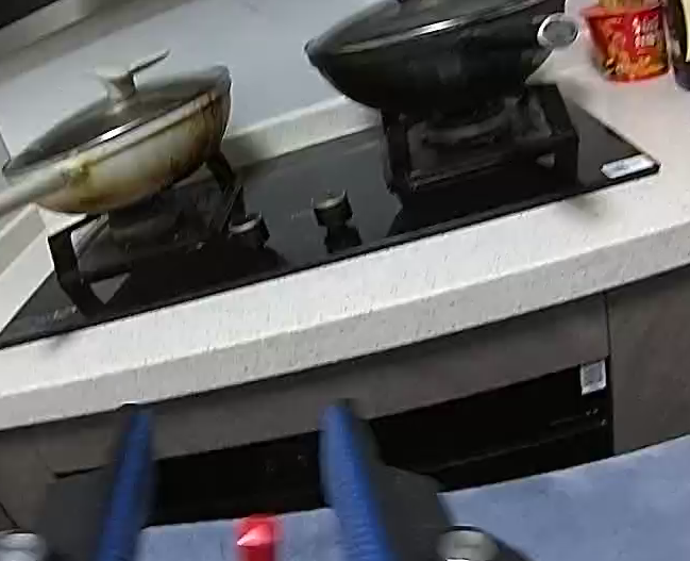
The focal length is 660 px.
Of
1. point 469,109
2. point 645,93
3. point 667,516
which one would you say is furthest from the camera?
point 645,93

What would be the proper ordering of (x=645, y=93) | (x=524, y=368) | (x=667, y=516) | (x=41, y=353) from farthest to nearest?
(x=645, y=93) > (x=41, y=353) > (x=524, y=368) > (x=667, y=516)

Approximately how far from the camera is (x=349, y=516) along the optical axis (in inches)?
3.78

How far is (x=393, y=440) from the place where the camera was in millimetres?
623

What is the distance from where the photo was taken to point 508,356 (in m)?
0.57

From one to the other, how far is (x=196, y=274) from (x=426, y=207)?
25.7 cm

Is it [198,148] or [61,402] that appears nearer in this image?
[61,402]

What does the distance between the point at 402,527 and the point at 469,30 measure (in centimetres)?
59.0

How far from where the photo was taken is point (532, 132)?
2.425 feet

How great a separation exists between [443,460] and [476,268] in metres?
0.21

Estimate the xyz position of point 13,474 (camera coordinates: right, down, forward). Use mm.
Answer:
(-367, 224, 655)

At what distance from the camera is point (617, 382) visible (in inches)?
23.44

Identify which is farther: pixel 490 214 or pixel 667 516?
pixel 490 214

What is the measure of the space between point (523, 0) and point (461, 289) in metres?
0.31

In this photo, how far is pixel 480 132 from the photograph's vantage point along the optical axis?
0.76m

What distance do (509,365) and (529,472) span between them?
0.14 meters

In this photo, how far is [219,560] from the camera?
412 millimetres

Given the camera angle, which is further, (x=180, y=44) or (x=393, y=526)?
(x=180, y=44)

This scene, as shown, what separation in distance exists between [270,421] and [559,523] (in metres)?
0.31

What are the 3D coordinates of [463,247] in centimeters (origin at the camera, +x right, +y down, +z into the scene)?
(10.7, -2.9, 58.8)

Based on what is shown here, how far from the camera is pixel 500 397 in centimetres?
60.1

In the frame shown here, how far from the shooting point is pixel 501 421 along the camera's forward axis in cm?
61.5

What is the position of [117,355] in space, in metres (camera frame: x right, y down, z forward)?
(-0.215, 0.072, 0.600)
